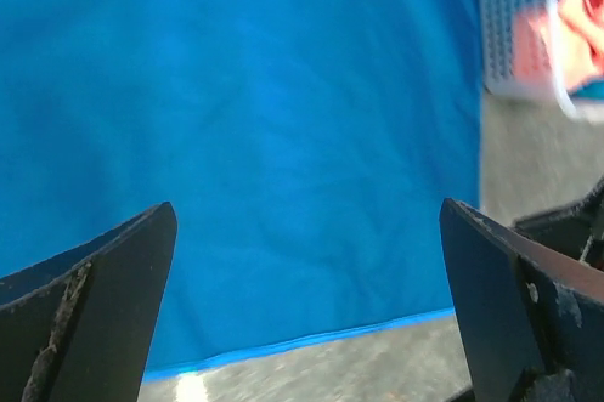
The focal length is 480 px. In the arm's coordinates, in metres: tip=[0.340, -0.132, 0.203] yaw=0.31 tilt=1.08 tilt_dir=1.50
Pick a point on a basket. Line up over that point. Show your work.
Basket: at (511, 7)
Spot straight below the gripper: (138, 203)
Offset right in the image ≈ 0.342 m
Offset up in the image ≈ 0.189 m
Image right, in the arm's axes = (cos(yaw), sin(yaw)) = (cos(0.31), sin(0.31)) = (0.952, 0.305)
Image up, in the arm's axes = (-sin(yaw), cos(yaw)) = (-0.305, 0.952)
Move = offset right × image right + offset up × image up = 0.342 × (0.952, 0.305) + 0.189 × (-0.305, 0.952) = (0.268, 0.284) m
Target = tip + move = (0.340, -0.132) + (0.268, 0.284) = (0.608, 0.152) m
Length of the move = √(0.268² + 0.284²) = 0.390 m
Lined up already (within 0.02 m)? 0.390 ≥ 0.02, so no
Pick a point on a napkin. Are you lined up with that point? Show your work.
Napkin: at (209, 92)
Spot straight below the gripper: (138, 203)
Offset right in the image ≈ 0.047 m
Offset up in the image ≈ 0.077 m
Image right, in the arm's axes = (cos(yaw), sin(yaw)) = (cos(0.31), sin(0.31)) = (0.952, 0.305)
Image up, in the arm's axes = (-sin(yaw), cos(yaw)) = (-0.305, 0.952)
Move = offset right × image right + offset up × image up = 0.047 × (0.952, 0.305) + 0.077 × (-0.305, 0.952) = (0.021, 0.088) m
Target = tip + move = (0.340, -0.132) + (0.021, 0.088) = (0.361, -0.044) m
Length of the move = √(0.021² + 0.088²) = 0.090 m
Lined up (within 0.02 m)? 0.090 ≥ 0.02, so no
